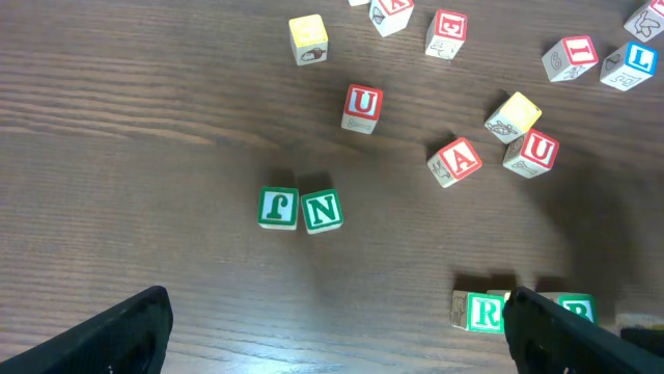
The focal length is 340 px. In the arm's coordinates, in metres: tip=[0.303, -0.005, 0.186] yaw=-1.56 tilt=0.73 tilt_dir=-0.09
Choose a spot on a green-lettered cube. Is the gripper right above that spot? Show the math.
Green-lettered cube: at (277, 206)
Going straight down, the gripper lands at: (312, 288)
Offset right in the picture ~ -0.029 m
Offset up in the picture ~ 0.063 m
Picture right, in the arm's axes = (cos(yaw), sin(yaw)) = (cos(-1.56), sin(-1.56)) = (0.011, -1.000)
Picture up, in the arm's axes = (-sin(yaw), cos(yaw)) = (1.000, 0.011)
Move = offset right * picture right + offset up * picture up = -0.029 * (0.011, -1.000) + 0.063 * (1.000, 0.011) = (0.063, 0.030) m
New position = tip + move = (0.303, -0.005) + (0.063, 0.030) = (0.366, 0.025) m
Length of the move = sqrt(0.063**2 + 0.030**2) = 0.070 m
Lined up (within 0.02 m)? 0.070 >= 0.02, so no
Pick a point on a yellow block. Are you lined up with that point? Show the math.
Yellow block: at (307, 27)
Going straight down, the gripper lands at: (312, 288)
Offset right in the picture ~ -0.011 m
Offset up in the picture ~ 0.228 m
Picture right, in the arm's axes = (cos(yaw), sin(yaw)) = (cos(-1.56), sin(-1.56)) = (0.011, -1.000)
Picture up, in the arm's axes = (-sin(yaw), cos(yaw)) = (1.000, 0.011)
Move = offset right * picture right + offset up * picture up = -0.011 * (0.011, -1.000) + 0.228 * (1.000, 0.011) = (0.228, 0.014) m
New position = tip + move = (0.303, -0.005) + (0.228, 0.014) = (0.531, 0.009) m
Length of the move = sqrt(0.228**2 + 0.014**2) = 0.228 m
Lined up (within 0.02 m)? 0.228 >= 0.02, so no
